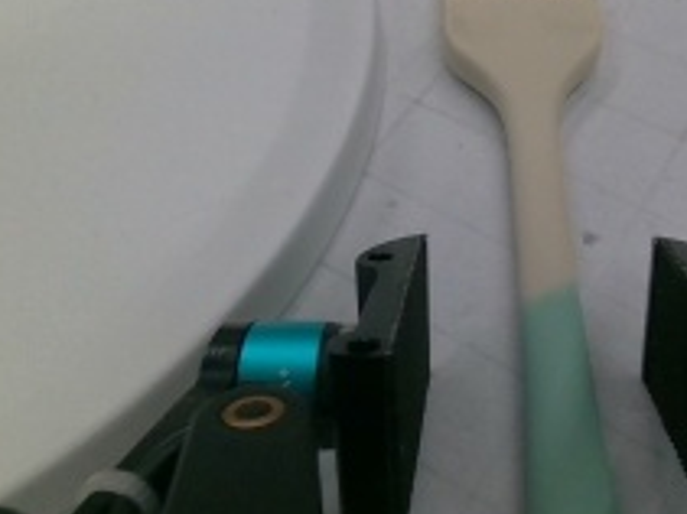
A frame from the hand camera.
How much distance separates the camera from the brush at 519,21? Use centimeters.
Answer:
14.2
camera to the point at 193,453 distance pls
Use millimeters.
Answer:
65
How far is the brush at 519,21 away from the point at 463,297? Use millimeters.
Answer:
63
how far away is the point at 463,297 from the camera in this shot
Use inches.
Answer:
4.6
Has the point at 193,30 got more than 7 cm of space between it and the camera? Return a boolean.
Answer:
True
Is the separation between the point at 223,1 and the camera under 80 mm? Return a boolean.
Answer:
False
